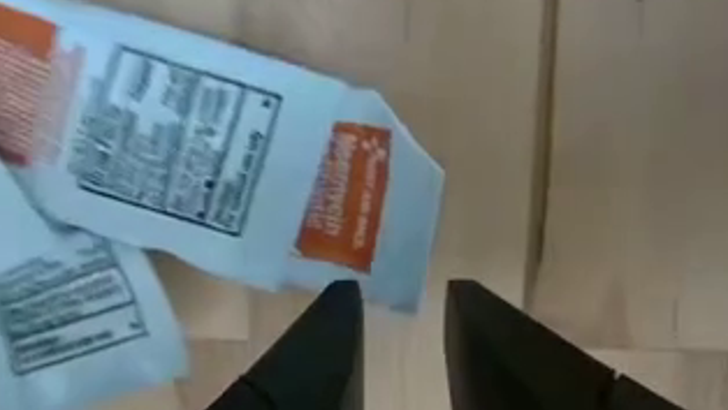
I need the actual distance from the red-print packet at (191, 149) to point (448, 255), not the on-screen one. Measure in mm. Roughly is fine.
43

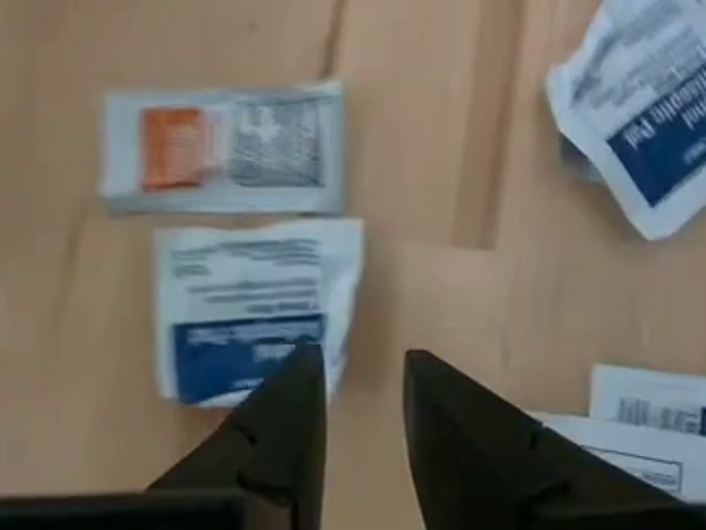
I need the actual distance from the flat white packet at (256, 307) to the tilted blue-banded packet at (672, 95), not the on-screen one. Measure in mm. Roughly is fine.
112

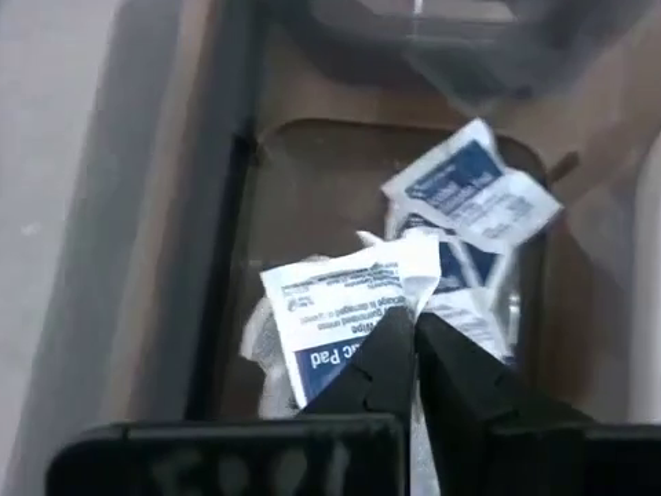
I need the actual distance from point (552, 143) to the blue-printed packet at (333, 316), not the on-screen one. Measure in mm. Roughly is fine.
116

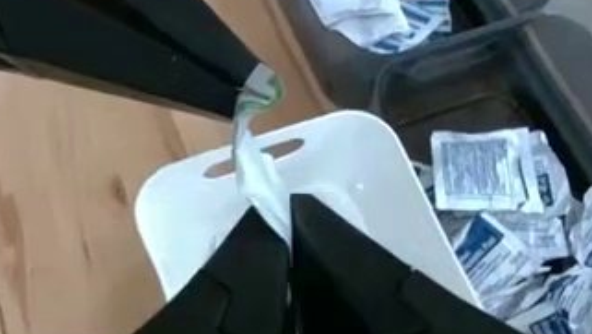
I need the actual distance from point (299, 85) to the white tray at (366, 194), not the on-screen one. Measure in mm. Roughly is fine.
96

